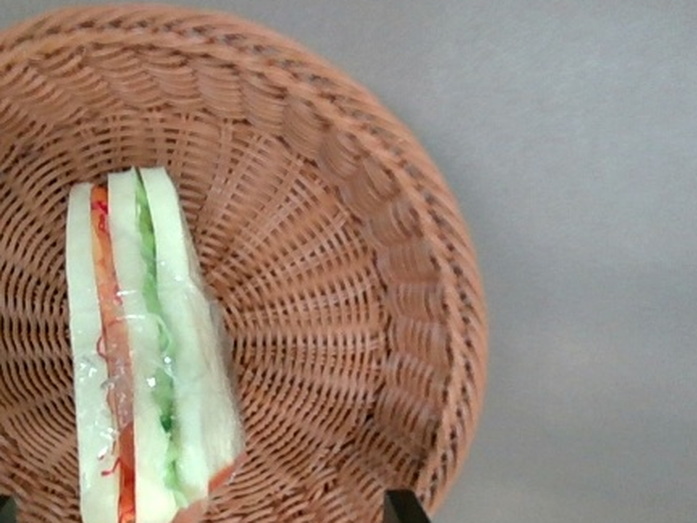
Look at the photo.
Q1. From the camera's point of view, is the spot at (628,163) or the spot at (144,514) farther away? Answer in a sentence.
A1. That's the spot at (628,163).

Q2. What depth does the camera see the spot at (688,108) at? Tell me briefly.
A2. Roughly 31.0 cm from the viewpoint.

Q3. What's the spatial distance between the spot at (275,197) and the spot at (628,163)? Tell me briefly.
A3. Estimated: 16.9 cm.

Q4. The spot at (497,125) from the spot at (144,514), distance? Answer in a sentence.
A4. It's about 22.9 cm.

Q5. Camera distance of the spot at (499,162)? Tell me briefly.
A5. Looks like 31.0 cm.

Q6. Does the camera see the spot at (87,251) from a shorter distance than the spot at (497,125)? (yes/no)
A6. yes

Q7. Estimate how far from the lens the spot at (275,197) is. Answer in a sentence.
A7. It's roughly 29.2 cm from the lens.

